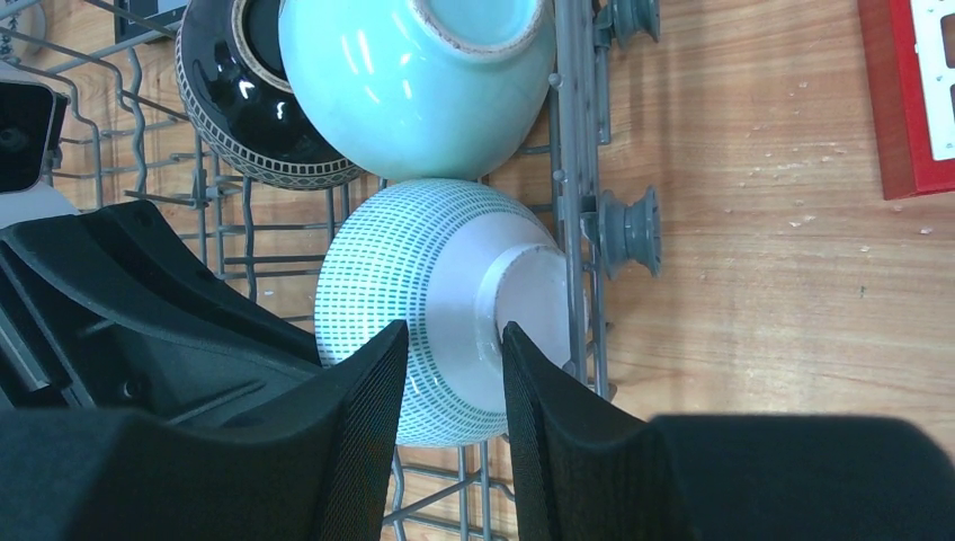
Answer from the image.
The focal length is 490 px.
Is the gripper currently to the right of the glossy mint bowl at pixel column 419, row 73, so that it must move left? Yes
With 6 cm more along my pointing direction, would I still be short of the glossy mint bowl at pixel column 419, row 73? Yes
